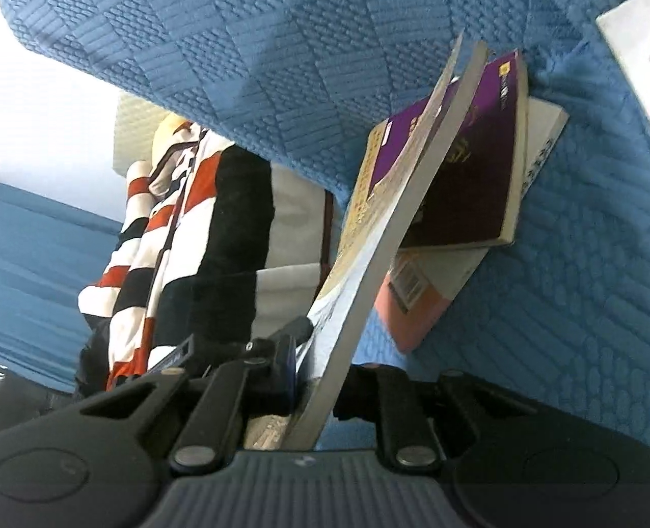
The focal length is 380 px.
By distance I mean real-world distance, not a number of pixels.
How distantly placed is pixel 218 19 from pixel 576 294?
0.32 metres

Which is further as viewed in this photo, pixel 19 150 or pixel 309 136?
pixel 19 150

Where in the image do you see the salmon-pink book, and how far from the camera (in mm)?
(417,299), 268 mm

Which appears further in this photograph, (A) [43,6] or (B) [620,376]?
(A) [43,6]

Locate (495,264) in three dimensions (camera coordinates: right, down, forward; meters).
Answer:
(0.108, 0.000, 0.225)

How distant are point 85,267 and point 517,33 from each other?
3.17 meters

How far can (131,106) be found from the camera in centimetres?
154.7

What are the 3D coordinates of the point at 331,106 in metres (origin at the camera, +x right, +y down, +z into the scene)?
(0.007, -0.149, 0.340)

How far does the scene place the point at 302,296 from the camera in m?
0.43

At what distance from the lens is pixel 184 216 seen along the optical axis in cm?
52.1

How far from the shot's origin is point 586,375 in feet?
0.49

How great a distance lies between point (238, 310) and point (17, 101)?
8.369ft

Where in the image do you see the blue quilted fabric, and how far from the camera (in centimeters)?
(580, 273), 17.0 centimeters

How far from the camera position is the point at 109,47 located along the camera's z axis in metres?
0.29

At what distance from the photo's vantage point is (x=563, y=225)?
188 millimetres

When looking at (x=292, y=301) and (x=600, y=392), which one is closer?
(x=600, y=392)

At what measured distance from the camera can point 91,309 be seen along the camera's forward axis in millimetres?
1170

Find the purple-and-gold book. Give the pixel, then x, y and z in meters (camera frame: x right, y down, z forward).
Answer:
(469, 161), at (0.100, -0.071, 0.244)

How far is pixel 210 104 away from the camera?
0.35 m

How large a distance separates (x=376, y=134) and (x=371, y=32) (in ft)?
0.42
